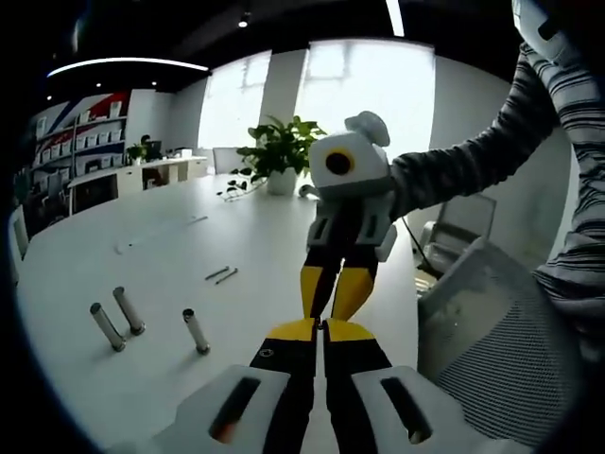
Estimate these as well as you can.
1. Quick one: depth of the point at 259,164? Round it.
78 centimetres
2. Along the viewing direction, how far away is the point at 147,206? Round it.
55 centimetres
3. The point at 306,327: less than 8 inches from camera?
Yes
